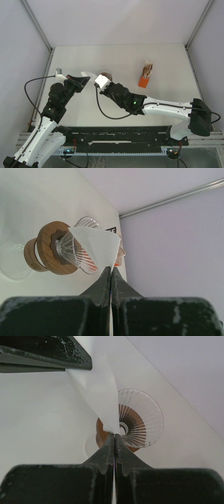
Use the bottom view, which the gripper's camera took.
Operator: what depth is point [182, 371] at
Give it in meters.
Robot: 0.597 m.
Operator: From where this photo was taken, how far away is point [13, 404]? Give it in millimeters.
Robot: 368 mm.
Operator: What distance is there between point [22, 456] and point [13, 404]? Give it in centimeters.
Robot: 13.0 cm.
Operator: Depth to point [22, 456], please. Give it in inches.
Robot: 12.9 in.
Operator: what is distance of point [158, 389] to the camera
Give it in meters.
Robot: 0.601 m.
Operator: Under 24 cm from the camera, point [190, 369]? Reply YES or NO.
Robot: NO.
